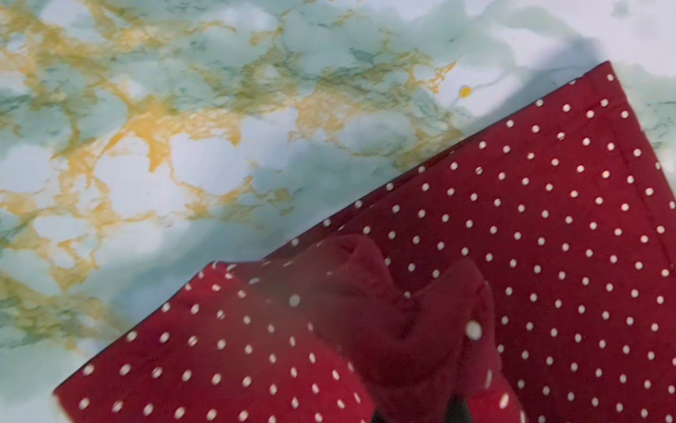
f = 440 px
Q1. What's the z-distance of point (103, 276) from the camera?
A1. 23.0 centimetres

Q2. Need depth of point (397, 159) from the camera.
A2. 21.3 centimetres

Q3. Tell me how far into the scene point (657, 29) sits, measured from the camera.
A3. 19.6 centimetres

Q4. What depth does the camera see point (477, 5) at?
A4. 20.5 centimetres

Q5. Camera distance of point (421, 259)?
A5. 20.7 centimetres

Q6. What depth would a depth sensor at the camera report for point (288, 247)?
A6. 21.4 centimetres

Q7. Say the depth of point (31, 122).
A7. 22.9 centimetres

